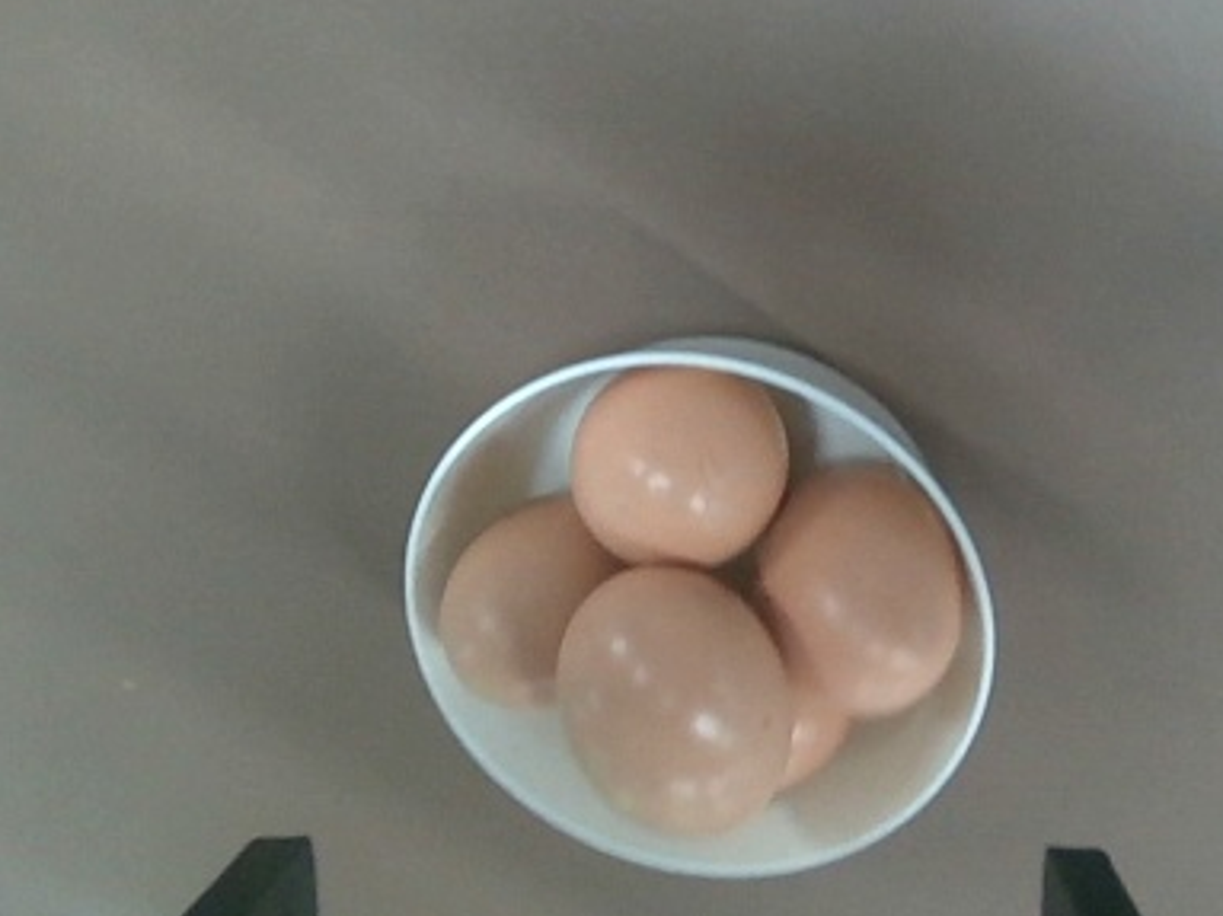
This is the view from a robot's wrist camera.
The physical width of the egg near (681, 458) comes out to 40 mm.
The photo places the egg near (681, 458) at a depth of 226 mm.
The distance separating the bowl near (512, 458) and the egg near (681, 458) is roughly 47 mm.
